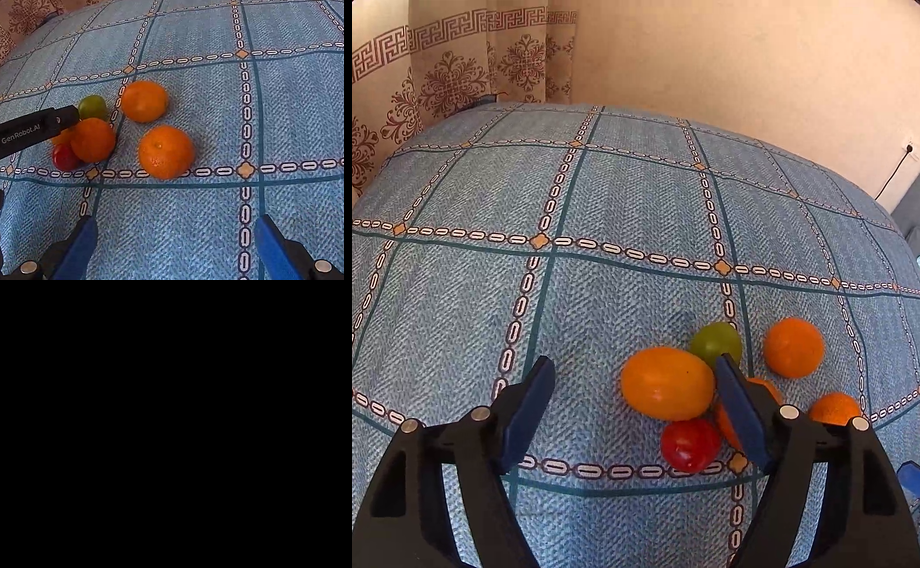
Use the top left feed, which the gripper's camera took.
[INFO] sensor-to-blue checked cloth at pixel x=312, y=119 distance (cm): 16.7
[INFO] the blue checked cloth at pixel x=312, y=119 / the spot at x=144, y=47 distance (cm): 20.8
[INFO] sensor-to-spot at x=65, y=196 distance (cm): 19.5
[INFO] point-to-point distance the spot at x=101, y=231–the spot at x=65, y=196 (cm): 5.3
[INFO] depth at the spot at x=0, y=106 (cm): 32.0
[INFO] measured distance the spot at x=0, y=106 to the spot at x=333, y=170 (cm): 44.4
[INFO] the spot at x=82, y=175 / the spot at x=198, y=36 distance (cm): 19.9
